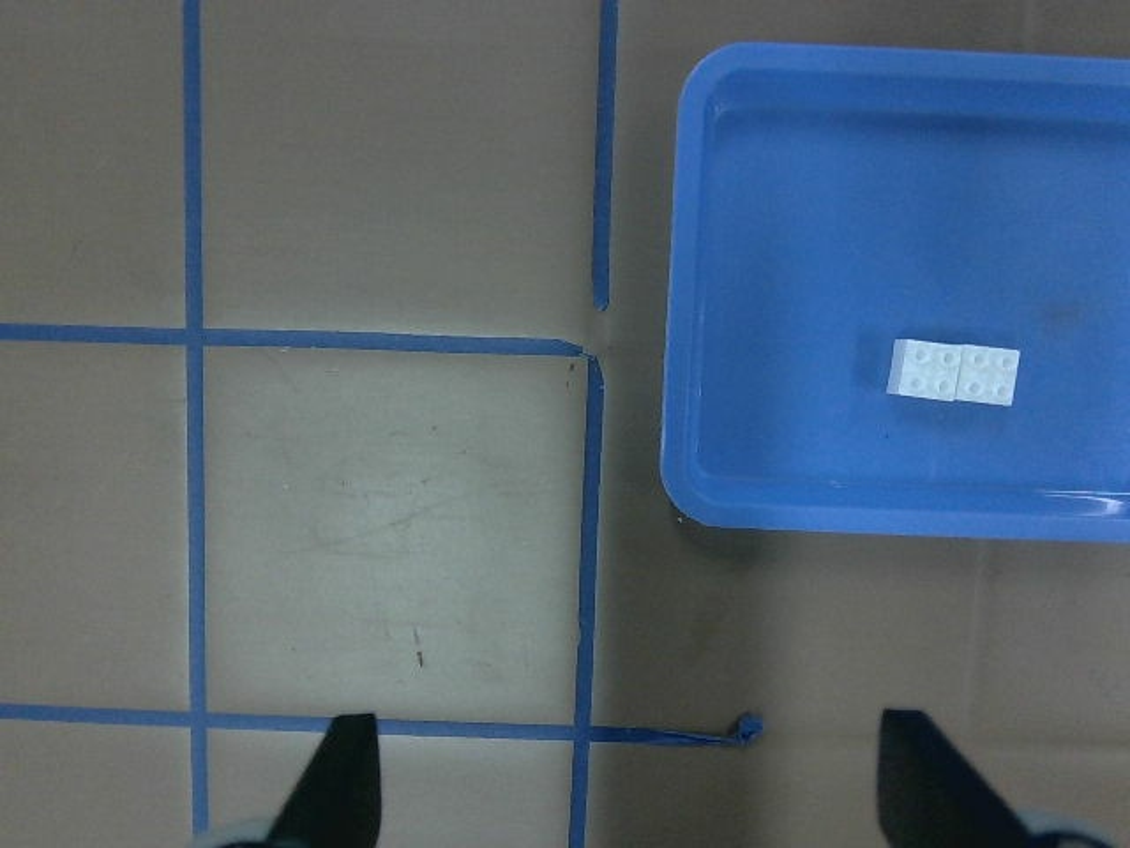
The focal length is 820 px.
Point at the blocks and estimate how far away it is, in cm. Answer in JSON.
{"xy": [954, 371], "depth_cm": 46.5}
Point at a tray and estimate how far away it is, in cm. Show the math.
Position in the image: (707, 497)
Edge pixels: (893, 535), (912, 51)
Apparent size = sqrt((912 - 893)**2 + (535 - 51)**2) = 484 px
Physical size ~ 26.5 cm
Depth = focal length * physical size / apparent size = 820 * 26.5 / 484 = 44.9 cm
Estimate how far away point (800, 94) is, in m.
0.461
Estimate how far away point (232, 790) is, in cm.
51.7
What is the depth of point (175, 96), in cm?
47.4
